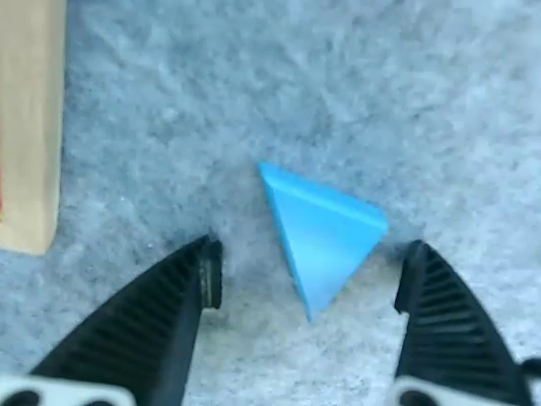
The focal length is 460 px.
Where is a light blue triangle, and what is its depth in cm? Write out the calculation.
Pixel: (326, 228)
Edge pixels: (282, 242), (380, 209)
Apparent span = sqrt((380 - 282)^2 + (242 - 209)^2) = 103 px
True span: about 2.5 cm
Distance = focal length * true span / apparent span = 460 * 2.5 / 103 = 11.2 cm
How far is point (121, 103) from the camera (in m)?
0.096
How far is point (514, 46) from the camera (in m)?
0.085
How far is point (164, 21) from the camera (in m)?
0.085
